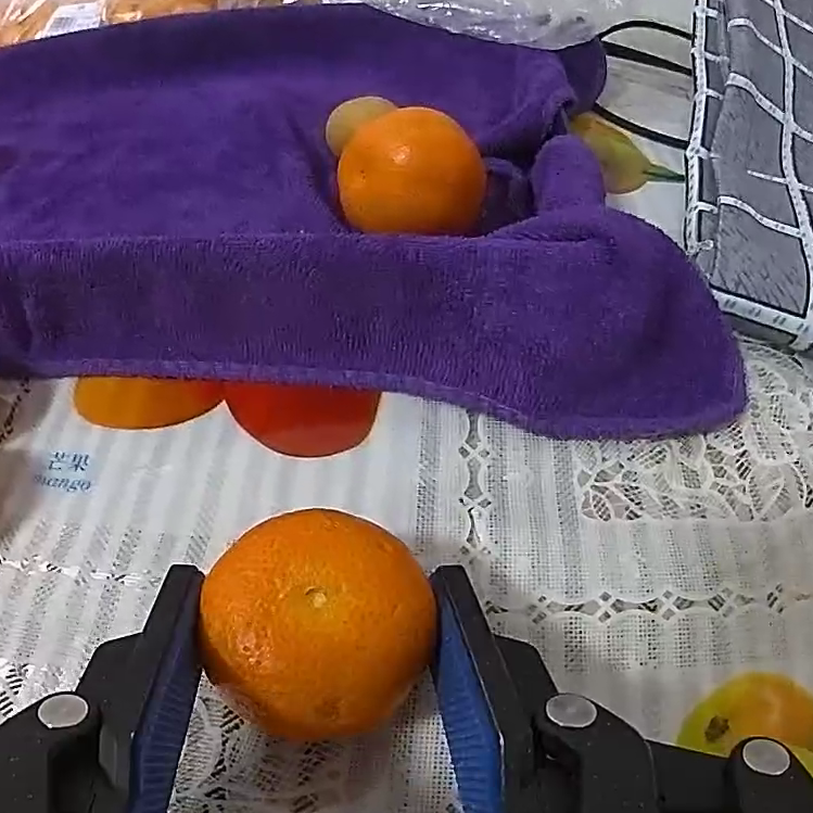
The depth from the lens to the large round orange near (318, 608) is 10 cm.
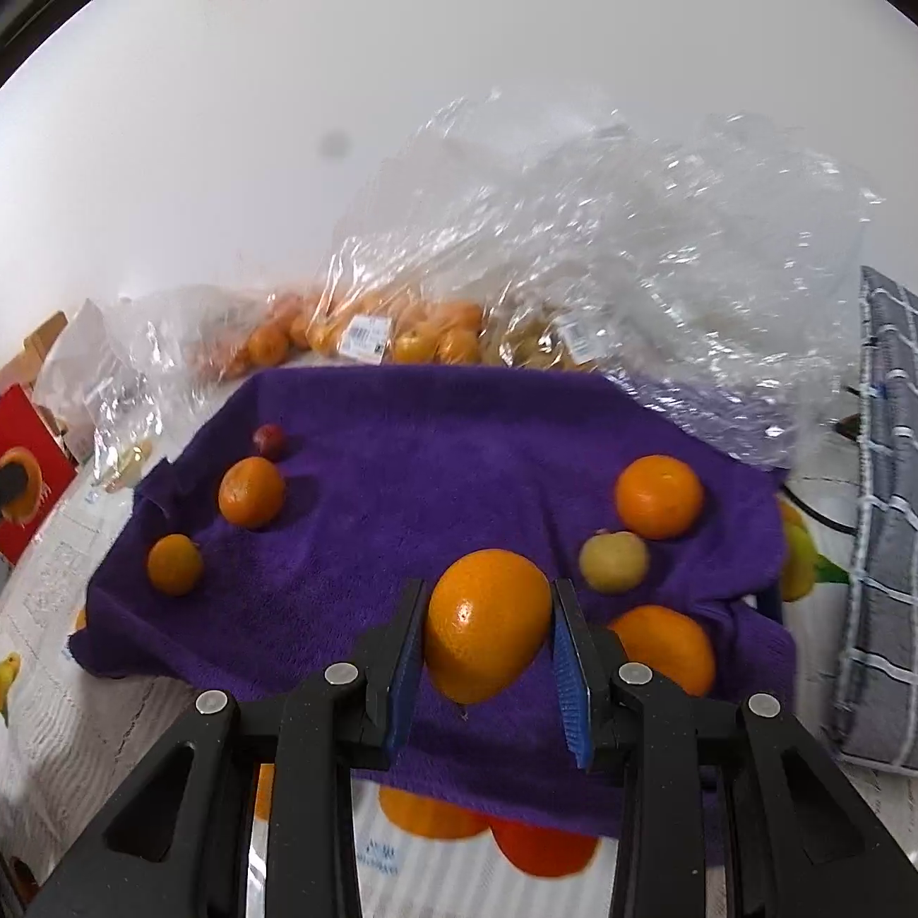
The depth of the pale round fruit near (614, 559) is 16 cm.
